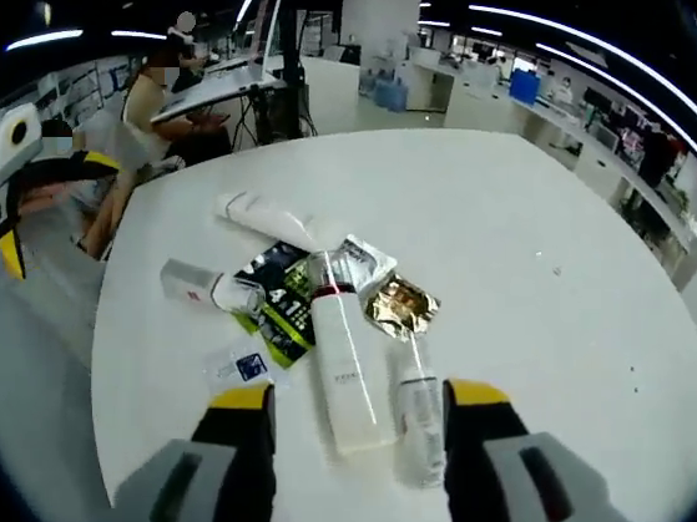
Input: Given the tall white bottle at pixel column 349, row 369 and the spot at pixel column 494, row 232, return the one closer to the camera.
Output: tall white bottle at pixel column 349, row 369
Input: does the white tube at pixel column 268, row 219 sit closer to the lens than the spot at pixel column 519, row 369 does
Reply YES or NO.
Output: NO.
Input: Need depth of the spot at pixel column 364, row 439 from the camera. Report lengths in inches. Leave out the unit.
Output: 5.3
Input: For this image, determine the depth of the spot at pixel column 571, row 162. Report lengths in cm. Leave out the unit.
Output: 266.5
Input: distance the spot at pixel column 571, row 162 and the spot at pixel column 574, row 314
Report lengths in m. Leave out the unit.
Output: 4.224
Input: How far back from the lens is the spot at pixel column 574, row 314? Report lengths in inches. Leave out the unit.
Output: 9.3
